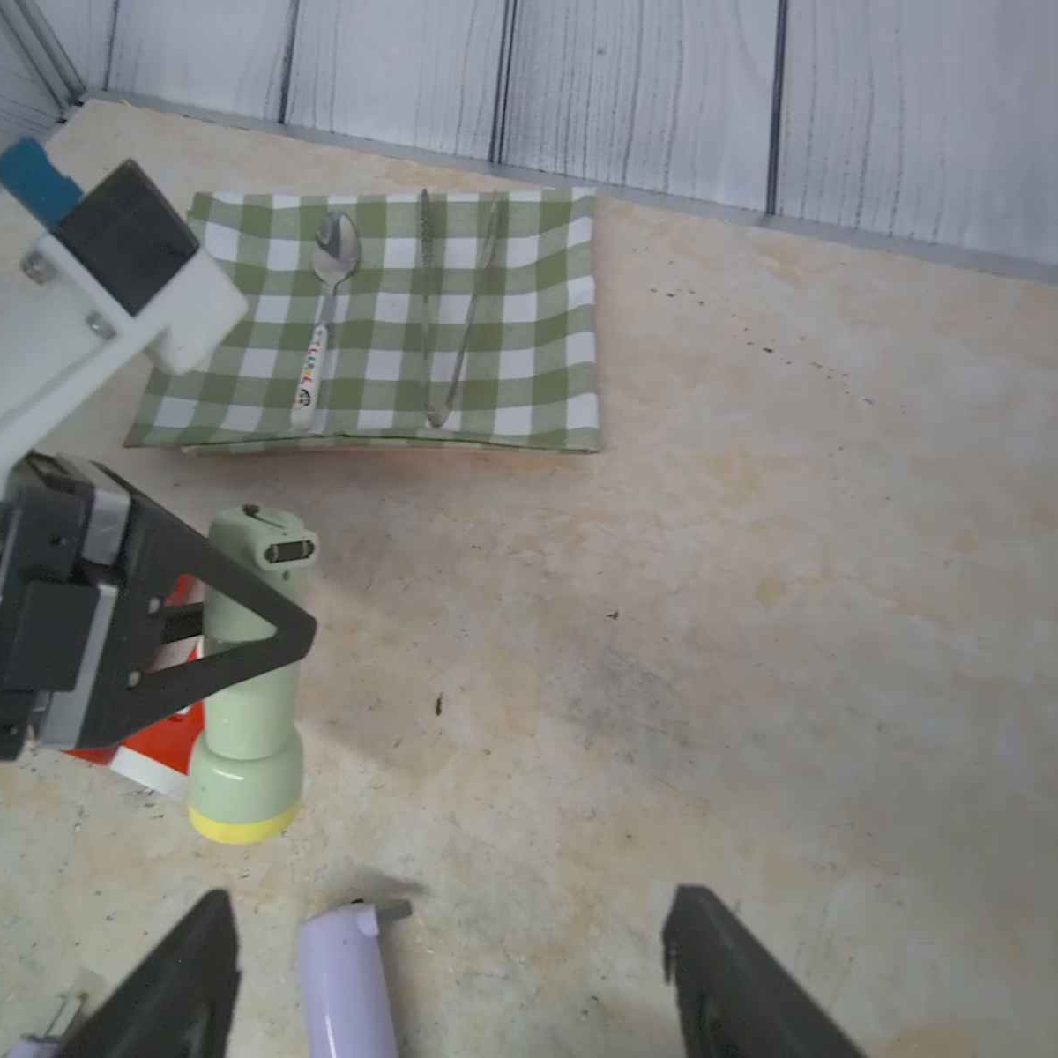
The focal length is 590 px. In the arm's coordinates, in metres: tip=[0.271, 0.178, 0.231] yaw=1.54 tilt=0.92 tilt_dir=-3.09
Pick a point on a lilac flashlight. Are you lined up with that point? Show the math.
Lilac flashlight: pixel (347, 979)
Going straight down, the gripper lands at: (511, 884)
Gap right in the picture ≈ -0.069 m
Gap up in the picture ≈ -0.034 m
Picture right, in the arm's axes = (cos(yaw), sin(yaw)) = (cos(1.54), sin(1.54)) = (0.031, 1.000)
Picture up, in the arm's axes = (-sin(yaw), cos(yaw)) = (-1.000, 0.031)
Move = gap right * picture right + gap up * picture up = -0.069 * (0.031, 1.000) + (-0.034) * (-1.000, 0.031) = (0.032, -0.070) m
Goal = tip + move = (0.271, 0.178) + (0.032, -0.070) = (0.303, 0.108) m
Distance to move = sqrt(0.032^2 + (-0.070)^2) = 0.077 m
Lined up (within 0.02 m)? 0.077 >= 0.02, so no
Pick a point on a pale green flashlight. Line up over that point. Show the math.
Pale green flashlight: pixel (245, 732)
Going straight down, the gripper lands at: (511, 884)
Gap right in the picture ≈ -0.091 m
Gap up in the picture ≈ 0.047 m
Picture right, in the arm's axes = (cos(yaw), sin(yaw)) = (cos(1.54), sin(1.54)) = (0.031, 1.000)
Picture up, in the arm's axes = (-sin(yaw), cos(yaw)) = (-1.000, 0.031)
Move = gap right * picture right + gap up * picture up = -0.091 * (0.031, 1.000) + 0.047 * (-1.000, 0.031) = (-0.050, -0.090) m
Goal = tip + move = (0.271, 0.178) + (-0.050, -0.090) = (0.221, 0.088) m
Distance to move = sqrt((-0.050)^2 + (-0.090)^2) = 0.103 m
Lined up to begin with (within 0.02 m)? 0.103 >= 0.02, so no
